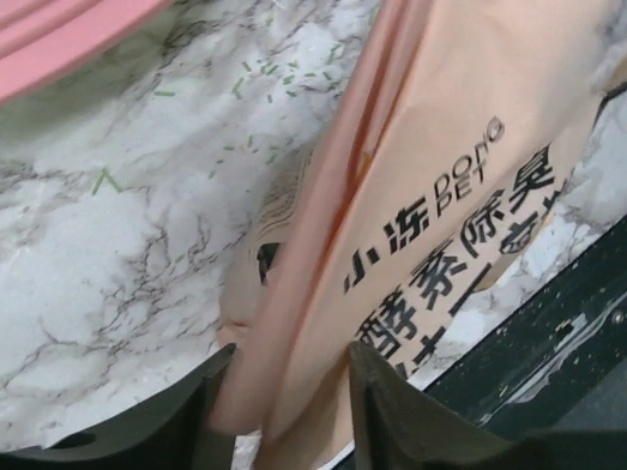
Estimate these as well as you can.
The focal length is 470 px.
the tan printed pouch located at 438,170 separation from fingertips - 70 millimetres
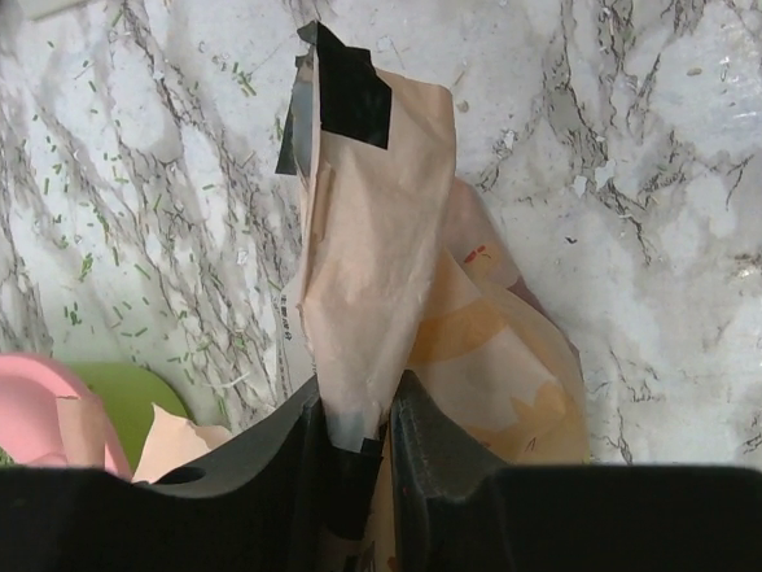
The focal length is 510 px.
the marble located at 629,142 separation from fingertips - 158 millimetres
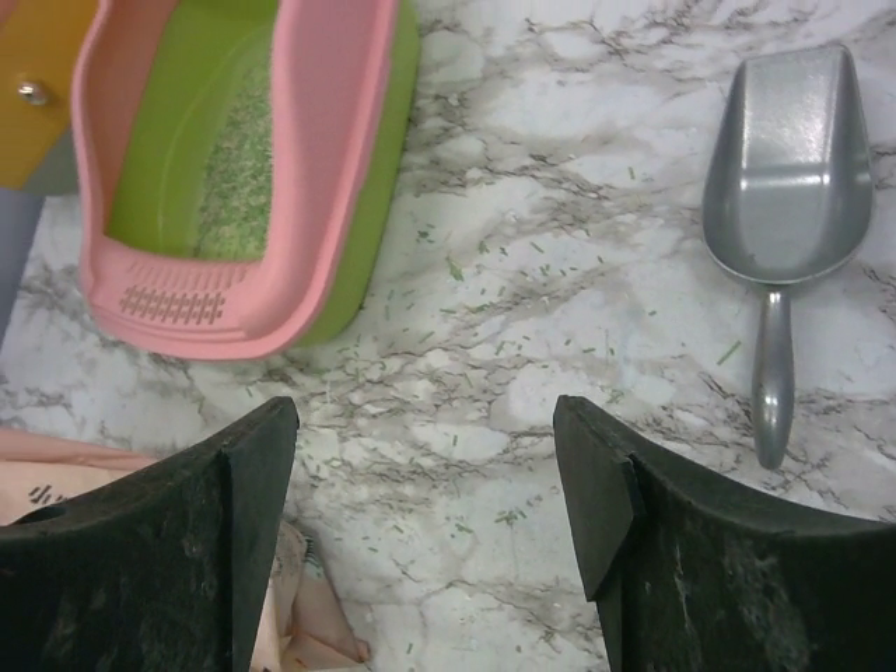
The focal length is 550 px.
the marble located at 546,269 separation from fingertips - 258 millimetres
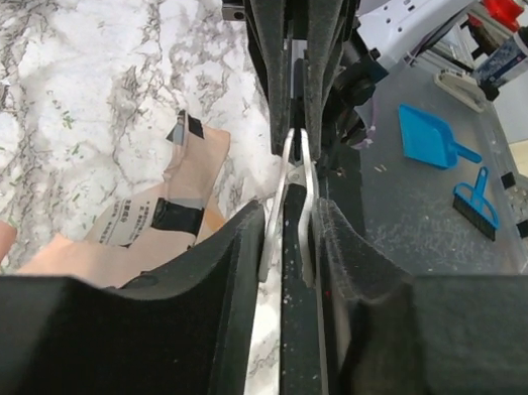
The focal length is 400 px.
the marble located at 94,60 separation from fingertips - 402 millimetres
